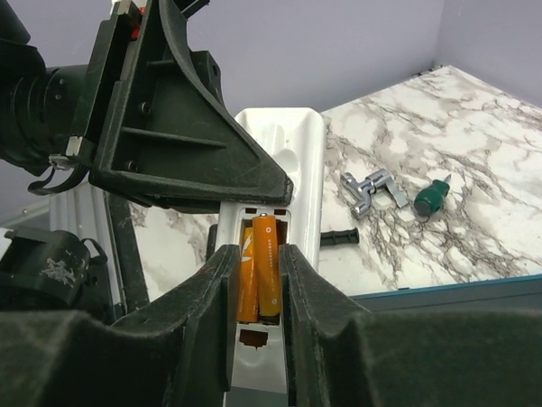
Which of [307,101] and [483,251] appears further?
[307,101]

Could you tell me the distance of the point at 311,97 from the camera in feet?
2.35

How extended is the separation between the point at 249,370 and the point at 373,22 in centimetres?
70.1

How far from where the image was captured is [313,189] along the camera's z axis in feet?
0.53

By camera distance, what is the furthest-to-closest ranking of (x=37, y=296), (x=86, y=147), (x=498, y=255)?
(x=498, y=255), (x=37, y=296), (x=86, y=147)

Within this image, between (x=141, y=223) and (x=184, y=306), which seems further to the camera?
(x=141, y=223)

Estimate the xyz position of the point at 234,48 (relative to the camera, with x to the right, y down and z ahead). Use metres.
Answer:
(-0.062, -0.259, 0.591)

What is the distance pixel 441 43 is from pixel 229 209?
792 mm

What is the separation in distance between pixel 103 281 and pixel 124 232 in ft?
0.34

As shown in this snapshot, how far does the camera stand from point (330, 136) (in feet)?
2.08

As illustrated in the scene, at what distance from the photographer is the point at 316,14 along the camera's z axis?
0.62 meters

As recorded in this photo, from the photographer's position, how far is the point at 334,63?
692 mm

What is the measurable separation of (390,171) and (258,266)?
451 millimetres

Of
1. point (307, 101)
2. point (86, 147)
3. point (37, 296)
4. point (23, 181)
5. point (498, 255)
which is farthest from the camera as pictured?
point (307, 101)

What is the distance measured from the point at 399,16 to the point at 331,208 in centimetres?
44.6

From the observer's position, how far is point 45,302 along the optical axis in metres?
0.34

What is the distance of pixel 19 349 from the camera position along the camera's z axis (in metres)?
0.03

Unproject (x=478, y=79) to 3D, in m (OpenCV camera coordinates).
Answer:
(0.414, -0.246, 0.698)

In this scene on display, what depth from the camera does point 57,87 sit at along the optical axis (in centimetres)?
18.9

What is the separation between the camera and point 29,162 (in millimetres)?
223

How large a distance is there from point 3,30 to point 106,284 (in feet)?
1.16

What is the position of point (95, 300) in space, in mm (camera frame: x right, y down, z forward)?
(-209, 115, 417)

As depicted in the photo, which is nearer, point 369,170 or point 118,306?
point 118,306
